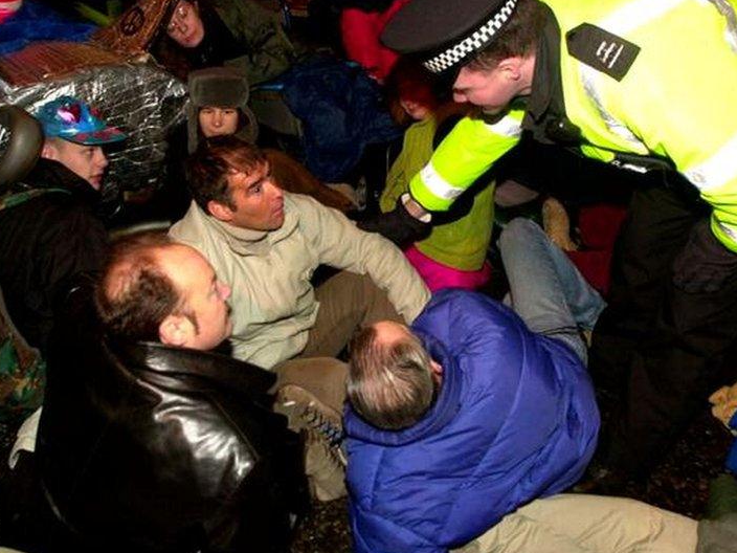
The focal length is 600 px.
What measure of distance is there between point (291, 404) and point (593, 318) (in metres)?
1.60

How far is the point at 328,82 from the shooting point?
390 centimetres

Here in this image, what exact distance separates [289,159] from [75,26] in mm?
1535

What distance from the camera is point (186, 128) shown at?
3.66 meters

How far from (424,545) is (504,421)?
44cm

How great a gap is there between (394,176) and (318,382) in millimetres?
1344

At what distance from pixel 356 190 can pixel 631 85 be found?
249 centimetres

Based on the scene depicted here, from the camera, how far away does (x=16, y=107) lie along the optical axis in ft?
9.23

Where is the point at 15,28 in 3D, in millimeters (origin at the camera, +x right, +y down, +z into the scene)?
(-1941, -1361, 3357)

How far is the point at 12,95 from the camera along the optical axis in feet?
9.79

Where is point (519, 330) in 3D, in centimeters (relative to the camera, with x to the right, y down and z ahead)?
(47, 17, 188)

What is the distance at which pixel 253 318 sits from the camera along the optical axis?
2.51 meters

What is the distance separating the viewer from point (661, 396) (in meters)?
2.31

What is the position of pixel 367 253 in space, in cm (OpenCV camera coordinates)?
(0, -10, 278)

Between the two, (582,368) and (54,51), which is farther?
(54,51)

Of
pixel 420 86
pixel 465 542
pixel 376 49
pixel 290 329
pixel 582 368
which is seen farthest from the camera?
pixel 376 49

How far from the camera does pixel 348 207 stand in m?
3.59

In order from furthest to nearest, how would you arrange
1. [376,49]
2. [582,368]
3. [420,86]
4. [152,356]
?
[376,49] > [420,86] > [582,368] > [152,356]

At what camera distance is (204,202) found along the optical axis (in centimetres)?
241

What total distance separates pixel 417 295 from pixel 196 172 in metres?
1.09

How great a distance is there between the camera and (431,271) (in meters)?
3.21

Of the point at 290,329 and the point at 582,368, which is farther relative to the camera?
the point at 290,329

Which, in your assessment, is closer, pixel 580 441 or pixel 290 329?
pixel 580 441
